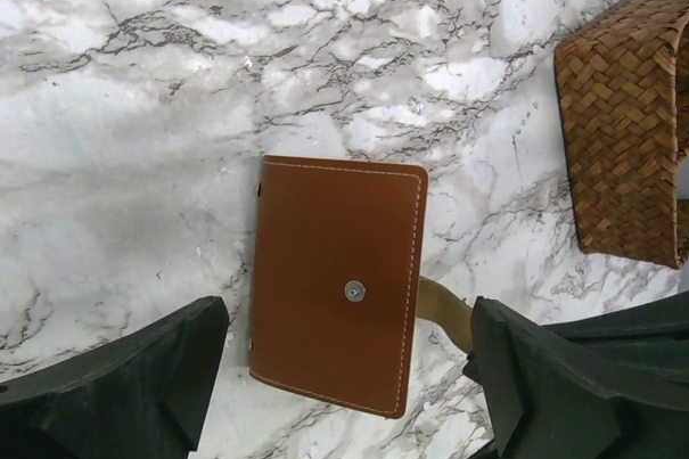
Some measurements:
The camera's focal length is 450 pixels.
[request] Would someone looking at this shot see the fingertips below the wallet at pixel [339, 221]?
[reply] Yes
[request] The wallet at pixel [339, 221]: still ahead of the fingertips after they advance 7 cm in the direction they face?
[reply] No
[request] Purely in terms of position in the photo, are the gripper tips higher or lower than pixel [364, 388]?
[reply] Higher
